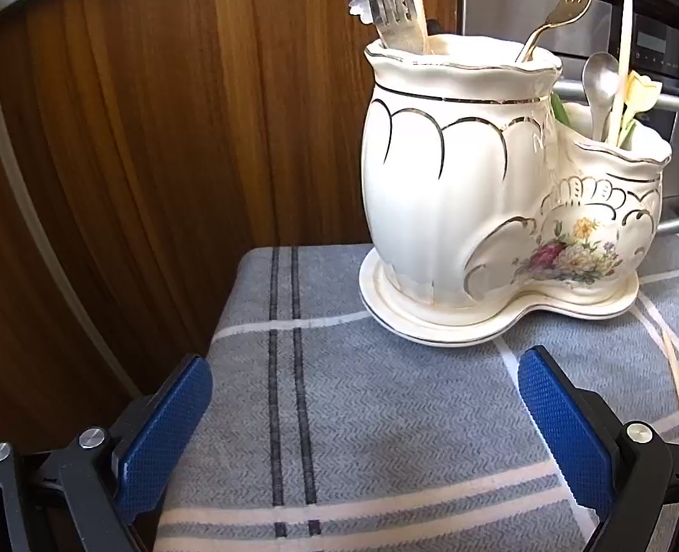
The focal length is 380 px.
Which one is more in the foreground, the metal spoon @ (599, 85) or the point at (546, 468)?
point at (546, 468)
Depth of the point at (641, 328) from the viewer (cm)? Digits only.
19.5
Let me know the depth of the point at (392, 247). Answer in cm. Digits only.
17.4
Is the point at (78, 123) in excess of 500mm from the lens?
No
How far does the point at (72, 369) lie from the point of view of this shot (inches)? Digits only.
14.9
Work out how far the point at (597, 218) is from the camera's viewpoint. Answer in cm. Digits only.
15.0
